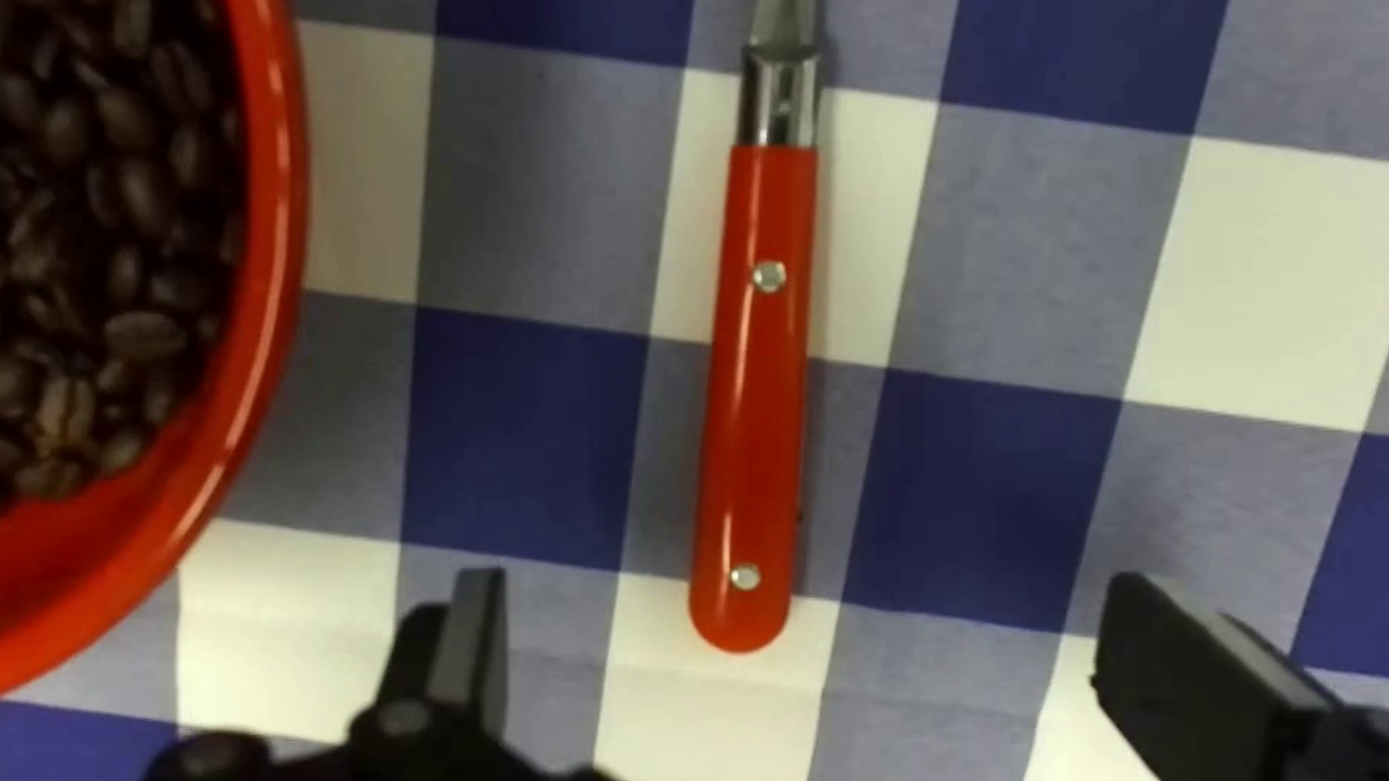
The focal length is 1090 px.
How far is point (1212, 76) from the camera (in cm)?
16.9
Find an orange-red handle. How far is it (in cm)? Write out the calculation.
Pixel: (761, 324)
Edge pixels: (736, 649), (778, 147)
Span in the image = √((778 − 736)² + (649 − 147)²) = 504 px
Physical span ≈ 8.5 cm
Depth = focal length × physical span ÷ span in the image = 1090 × 8.5 ÷ 504 = 18.4 cm
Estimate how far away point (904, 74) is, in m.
0.171
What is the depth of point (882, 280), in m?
0.180
